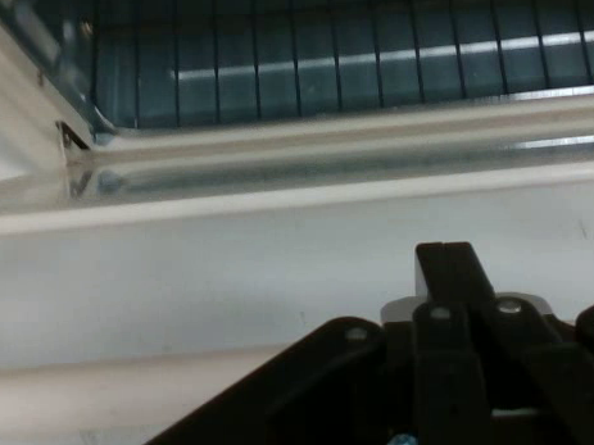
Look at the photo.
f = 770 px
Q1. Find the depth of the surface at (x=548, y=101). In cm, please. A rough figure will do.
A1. 42 centimetres or so.

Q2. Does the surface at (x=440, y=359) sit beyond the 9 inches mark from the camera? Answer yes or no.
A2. No.

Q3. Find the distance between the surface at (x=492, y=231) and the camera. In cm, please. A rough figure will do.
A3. About 47 centimetres from the camera.

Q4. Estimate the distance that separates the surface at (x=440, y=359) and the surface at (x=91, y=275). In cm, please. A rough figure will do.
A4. Just about 39 centimetres.

